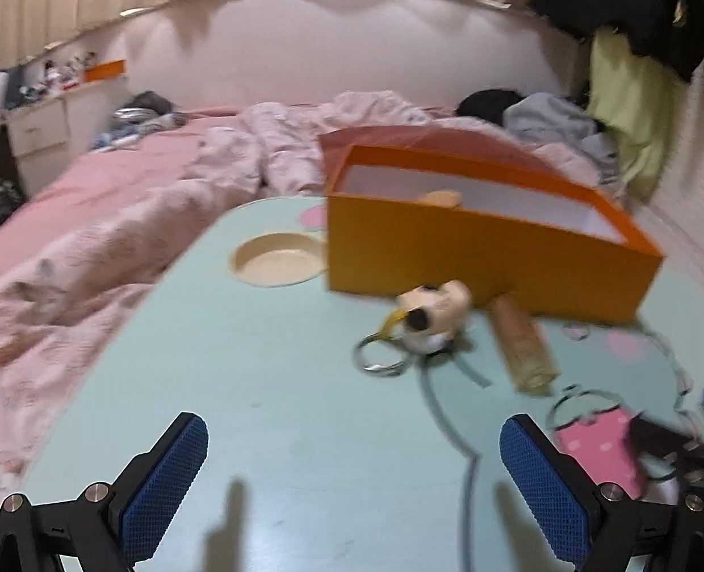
What's the camera depth reading for the spot at pixel (485,71)? Tell me briefly.
Answer:
It's 109 cm away.
Which of the spot at pixel (319,456) or the spot at pixel (150,504) is the shorter distance from the camera? Tell me briefly.
Answer:
The spot at pixel (150,504), I think.
What's the spatial distance between the spot at pixel (150,504) and the spot at pixel (549,94)? Tell me briefly.
Answer:
Roughly 134 cm.
Let me know the depth of the spot at pixel (549,94). Tell me briefly.
Answer:
I'd say 93 cm.
From this vantage point, how far off is the spot at pixel (643,390)? Tell me briefly.
Answer:
16 cm or so.
